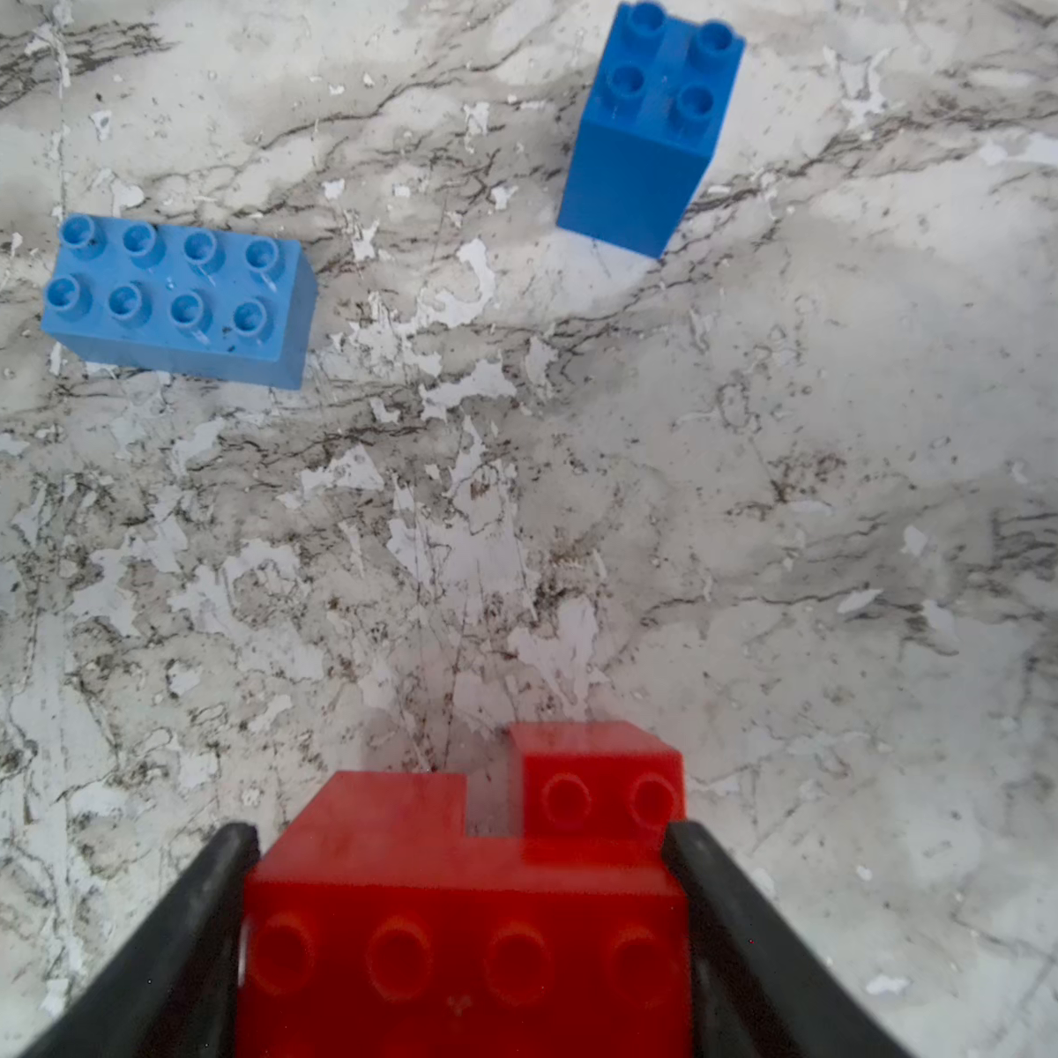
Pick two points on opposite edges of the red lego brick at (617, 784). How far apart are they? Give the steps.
True span: about 3.1 cm
Edge pixels: (511, 787), (683, 783)
Span in pixels = sqrt((683 - 511)^2 + (787 - 783)^2) = 172 px
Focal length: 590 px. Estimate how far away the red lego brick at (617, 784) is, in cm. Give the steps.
Depth = focal length * true span / span in pixels = 590 * 3.1 / 172 = 10.6 cm
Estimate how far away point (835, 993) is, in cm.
6.4
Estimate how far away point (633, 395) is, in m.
0.166
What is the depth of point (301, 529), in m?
0.162
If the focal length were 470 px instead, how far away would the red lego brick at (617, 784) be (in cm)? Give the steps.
Depth = focal length * true span / span in pixels = 470 * 3.1 / 172 = 8.5 cm
